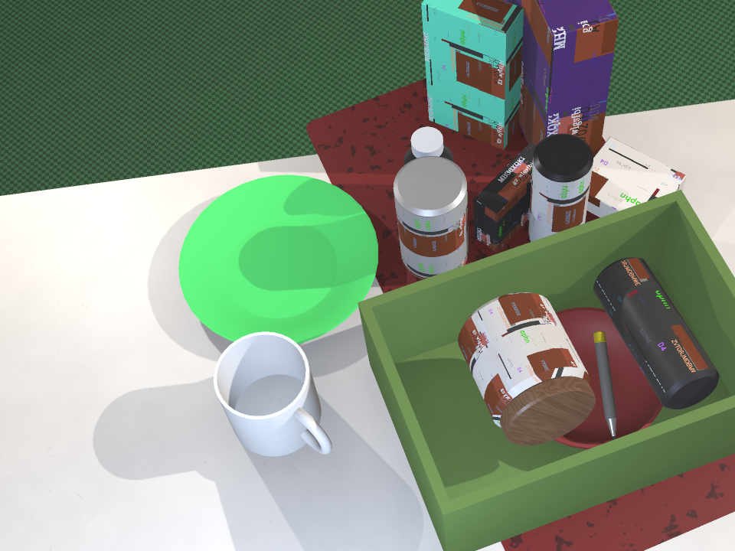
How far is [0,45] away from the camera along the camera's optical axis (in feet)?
8.580

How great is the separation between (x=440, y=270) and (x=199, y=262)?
0.781ft

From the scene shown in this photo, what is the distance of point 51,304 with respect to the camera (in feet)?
3.794

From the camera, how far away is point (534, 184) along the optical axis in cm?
105.6

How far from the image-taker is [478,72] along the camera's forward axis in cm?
111.7

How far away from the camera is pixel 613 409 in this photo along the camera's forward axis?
1.003m

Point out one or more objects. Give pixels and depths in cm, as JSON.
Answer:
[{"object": "box", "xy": [628, 179], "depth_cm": 113.7}, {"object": "plate", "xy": [279, 259], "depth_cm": 115.5}]

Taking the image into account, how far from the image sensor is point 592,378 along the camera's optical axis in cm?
105.7

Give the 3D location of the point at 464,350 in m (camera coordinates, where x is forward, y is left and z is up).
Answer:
(0.991, -0.082, -0.064)

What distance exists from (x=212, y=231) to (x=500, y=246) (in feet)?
0.939

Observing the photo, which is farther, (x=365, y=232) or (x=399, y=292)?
(x=365, y=232)

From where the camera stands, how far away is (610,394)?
100.5 centimetres

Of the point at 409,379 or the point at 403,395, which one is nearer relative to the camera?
the point at 403,395

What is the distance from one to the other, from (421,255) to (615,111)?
1400 mm

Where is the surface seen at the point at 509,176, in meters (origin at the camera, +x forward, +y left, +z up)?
(1.101, -0.134, 0.094)

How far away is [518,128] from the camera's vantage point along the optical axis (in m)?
1.215

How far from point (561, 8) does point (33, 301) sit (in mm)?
582

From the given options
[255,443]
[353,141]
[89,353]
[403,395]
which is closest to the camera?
[403,395]
